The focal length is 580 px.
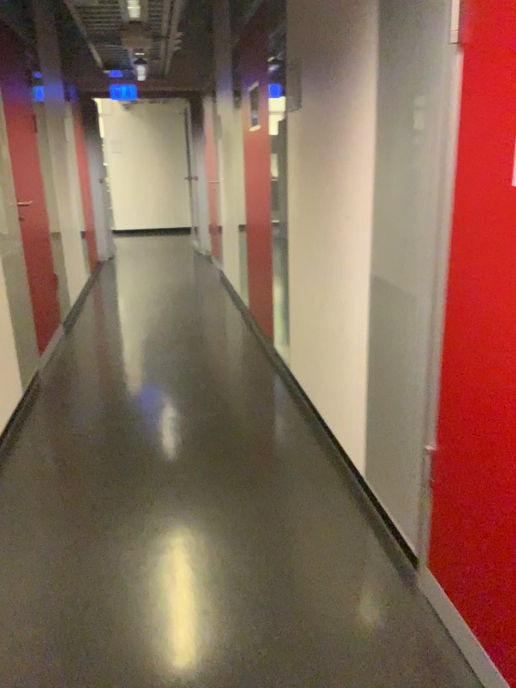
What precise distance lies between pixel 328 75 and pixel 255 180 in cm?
191

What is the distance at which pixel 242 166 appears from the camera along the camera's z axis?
4.52m

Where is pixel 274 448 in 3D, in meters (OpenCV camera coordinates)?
(0.08, 0.51, 2.63)

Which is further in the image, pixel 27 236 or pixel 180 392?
pixel 27 236

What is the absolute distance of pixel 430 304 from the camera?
5.07 feet

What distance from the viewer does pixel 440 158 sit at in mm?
1408

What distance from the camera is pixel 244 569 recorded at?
1862 mm

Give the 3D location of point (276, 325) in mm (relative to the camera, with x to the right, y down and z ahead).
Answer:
(130, -73, 3760)

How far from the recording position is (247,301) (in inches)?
179

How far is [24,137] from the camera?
3562 mm

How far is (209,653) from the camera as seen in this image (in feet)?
5.08

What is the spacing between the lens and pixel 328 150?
234cm

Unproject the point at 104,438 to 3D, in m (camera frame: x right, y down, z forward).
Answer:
(-0.73, 0.49, 2.78)

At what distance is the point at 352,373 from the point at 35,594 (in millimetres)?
1333

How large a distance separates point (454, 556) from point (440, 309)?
2.14ft

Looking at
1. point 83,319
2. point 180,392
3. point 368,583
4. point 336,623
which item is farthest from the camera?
point 83,319

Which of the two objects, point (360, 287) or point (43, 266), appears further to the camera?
point (43, 266)

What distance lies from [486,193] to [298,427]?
1.81 metres

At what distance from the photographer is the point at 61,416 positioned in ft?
9.97

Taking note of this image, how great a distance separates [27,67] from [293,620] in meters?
3.55

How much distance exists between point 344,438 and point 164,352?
1.97 m

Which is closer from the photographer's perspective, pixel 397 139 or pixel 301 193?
pixel 397 139

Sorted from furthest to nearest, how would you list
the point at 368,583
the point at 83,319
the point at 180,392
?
the point at 83,319, the point at 180,392, the point at 368,583
